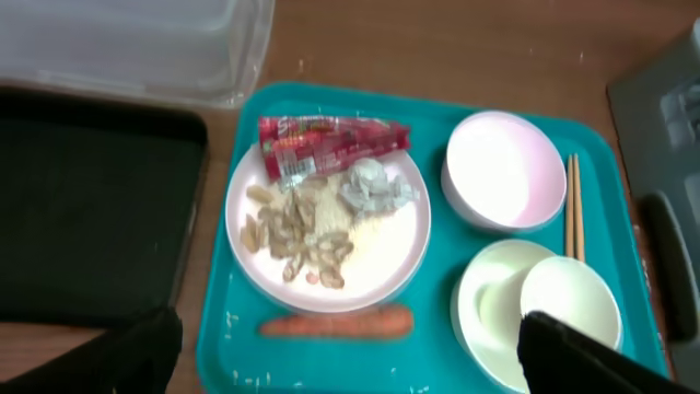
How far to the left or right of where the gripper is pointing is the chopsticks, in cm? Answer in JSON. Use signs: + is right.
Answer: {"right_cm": 24.0}
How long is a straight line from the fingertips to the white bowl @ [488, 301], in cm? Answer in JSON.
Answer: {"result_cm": 24.5}
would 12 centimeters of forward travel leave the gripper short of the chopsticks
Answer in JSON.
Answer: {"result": true}
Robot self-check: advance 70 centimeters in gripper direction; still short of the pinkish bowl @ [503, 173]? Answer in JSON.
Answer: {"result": false}
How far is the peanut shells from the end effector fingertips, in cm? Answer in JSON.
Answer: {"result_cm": 21.7}
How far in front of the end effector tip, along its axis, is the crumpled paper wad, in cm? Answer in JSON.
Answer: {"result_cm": 21.5}
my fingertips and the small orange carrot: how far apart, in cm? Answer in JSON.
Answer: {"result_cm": 20.8}
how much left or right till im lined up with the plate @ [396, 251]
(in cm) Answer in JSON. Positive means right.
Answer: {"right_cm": 4.3}
